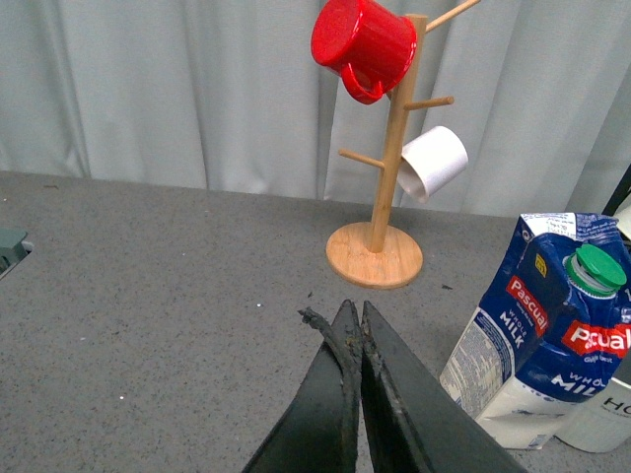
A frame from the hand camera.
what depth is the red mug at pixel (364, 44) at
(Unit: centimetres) 33.1
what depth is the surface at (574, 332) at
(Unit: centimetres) 22.7
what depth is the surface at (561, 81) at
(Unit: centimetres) 52.1
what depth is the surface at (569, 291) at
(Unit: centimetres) 22.3
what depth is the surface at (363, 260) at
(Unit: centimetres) 51.7
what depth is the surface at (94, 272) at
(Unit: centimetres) 48.4
